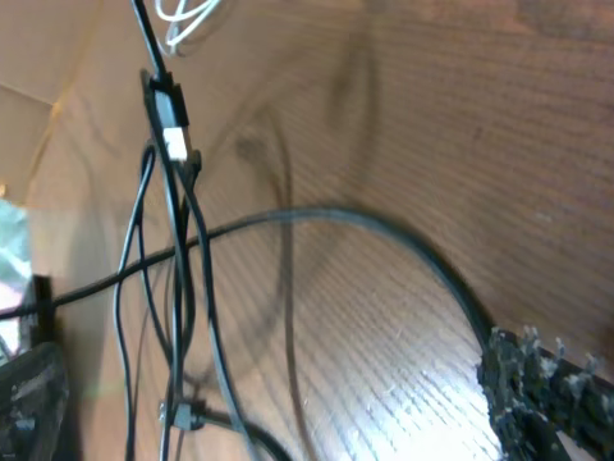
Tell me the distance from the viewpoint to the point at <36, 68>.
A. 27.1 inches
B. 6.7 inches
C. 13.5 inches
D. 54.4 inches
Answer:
A
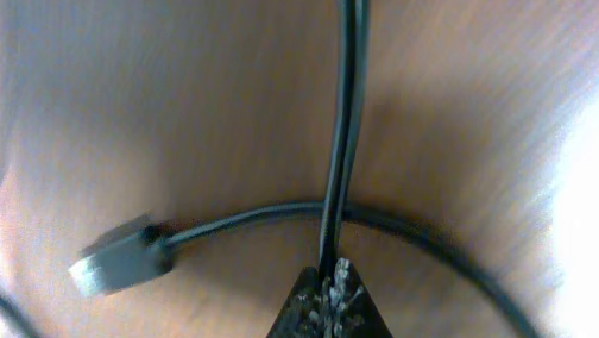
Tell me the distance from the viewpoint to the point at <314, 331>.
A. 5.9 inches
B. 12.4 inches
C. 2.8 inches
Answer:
C
